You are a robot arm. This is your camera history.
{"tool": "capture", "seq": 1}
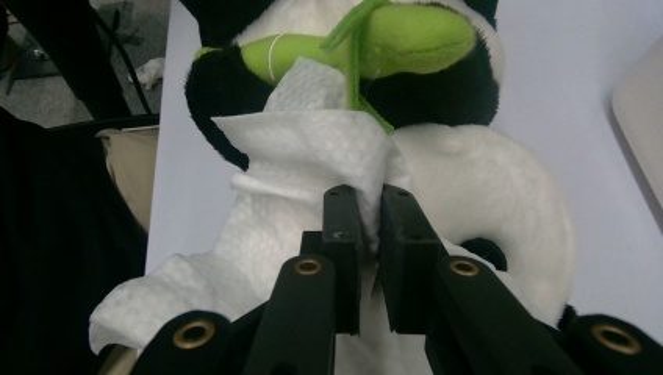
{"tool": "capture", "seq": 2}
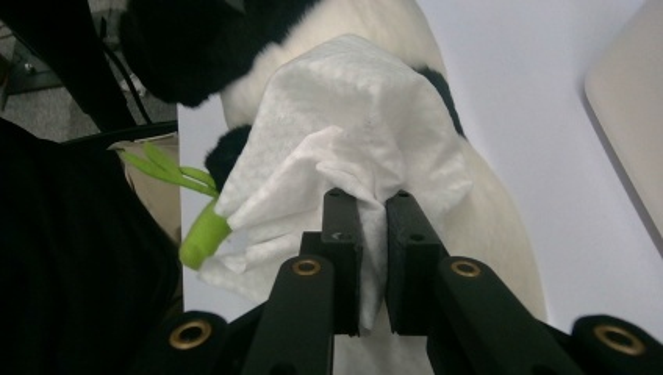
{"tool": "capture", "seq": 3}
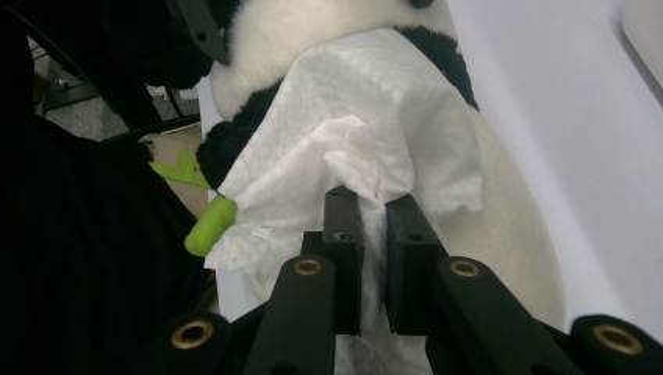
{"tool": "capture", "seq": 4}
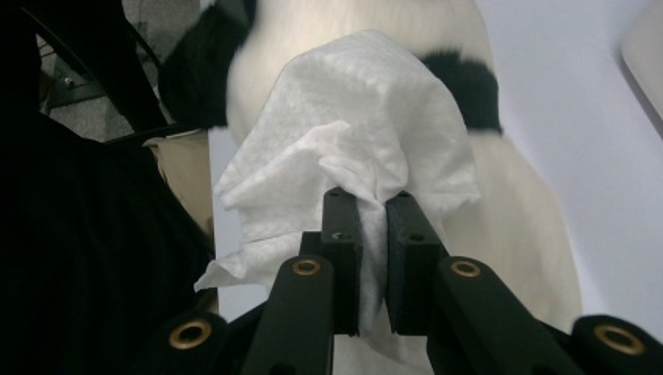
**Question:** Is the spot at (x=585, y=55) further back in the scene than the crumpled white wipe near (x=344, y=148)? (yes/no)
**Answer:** Yes

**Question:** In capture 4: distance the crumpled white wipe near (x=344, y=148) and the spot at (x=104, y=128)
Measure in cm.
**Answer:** It's about 129.6 centimeters.

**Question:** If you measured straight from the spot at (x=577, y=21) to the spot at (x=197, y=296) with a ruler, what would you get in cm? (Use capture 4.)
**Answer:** About 42.4 centimeters.

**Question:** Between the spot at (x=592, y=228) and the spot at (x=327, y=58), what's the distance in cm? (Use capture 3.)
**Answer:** They're about 20.0 centimeters apart.

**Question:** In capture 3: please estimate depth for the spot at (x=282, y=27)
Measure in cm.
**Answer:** It's roughly 13.5 centimeters from the lens.

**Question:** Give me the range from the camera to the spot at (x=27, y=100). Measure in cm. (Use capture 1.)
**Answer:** 107.0 centimeters, roughly.

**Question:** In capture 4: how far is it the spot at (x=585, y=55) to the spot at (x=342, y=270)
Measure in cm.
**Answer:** approx 30.3 centimeters

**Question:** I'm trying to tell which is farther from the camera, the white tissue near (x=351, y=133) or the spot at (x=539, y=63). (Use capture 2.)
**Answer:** The spot at (x=539, y=63) is the farther one.

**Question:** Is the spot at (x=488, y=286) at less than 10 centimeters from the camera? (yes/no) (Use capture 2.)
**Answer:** Yes

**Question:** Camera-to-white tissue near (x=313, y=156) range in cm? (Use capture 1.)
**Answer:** Close to 9.8 centimeters.

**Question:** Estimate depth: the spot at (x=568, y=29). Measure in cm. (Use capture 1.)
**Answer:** Looks like 28.3 centimeters.

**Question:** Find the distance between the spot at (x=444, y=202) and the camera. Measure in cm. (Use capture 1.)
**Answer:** Approximately 11.4 centimeters.

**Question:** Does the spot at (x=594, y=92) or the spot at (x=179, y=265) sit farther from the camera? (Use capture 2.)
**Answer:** I think the spot at (x=179, y=265).

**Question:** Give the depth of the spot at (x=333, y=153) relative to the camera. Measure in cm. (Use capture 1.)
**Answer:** Depth: 9.6 centimeters.

